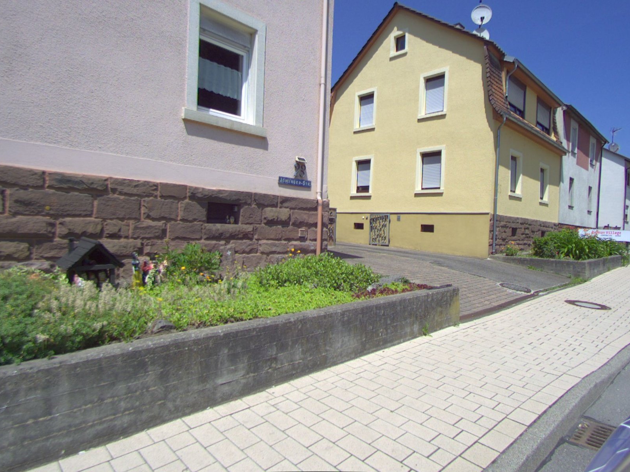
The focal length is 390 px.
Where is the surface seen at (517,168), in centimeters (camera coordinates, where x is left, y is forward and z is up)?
(-799, 1527, 256)

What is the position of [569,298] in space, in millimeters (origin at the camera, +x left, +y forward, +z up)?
(-5347, 8148, -1259)

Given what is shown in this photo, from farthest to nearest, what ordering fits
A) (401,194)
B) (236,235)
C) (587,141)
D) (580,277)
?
(587,141), (401,194), (580,277), (236,235)

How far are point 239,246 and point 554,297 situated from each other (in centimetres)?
652

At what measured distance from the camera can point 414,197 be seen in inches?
609

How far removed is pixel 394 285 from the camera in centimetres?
543

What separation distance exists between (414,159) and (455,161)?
1.77 meters

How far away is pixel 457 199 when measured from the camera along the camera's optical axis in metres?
14.2

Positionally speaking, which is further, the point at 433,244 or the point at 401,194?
the point at 401,194

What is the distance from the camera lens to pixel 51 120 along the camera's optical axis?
4.59 m

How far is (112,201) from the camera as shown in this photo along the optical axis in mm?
5011

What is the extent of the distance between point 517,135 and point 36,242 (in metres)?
15.4

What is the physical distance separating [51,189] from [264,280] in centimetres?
268

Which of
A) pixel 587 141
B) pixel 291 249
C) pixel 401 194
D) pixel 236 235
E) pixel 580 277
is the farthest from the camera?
pixel 587 141

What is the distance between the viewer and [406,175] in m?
15.7

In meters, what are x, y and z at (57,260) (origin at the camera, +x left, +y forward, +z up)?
(2.84, 4.35, -0.26)

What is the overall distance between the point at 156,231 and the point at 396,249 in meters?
9.87

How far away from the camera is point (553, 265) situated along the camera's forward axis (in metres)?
11.9

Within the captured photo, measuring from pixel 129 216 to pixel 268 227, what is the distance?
2.29 m

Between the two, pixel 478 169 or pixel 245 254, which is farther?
pixel 478 169

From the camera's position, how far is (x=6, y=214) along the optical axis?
430 cm

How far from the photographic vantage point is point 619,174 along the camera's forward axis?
32182mm

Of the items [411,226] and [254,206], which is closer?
[254,206]
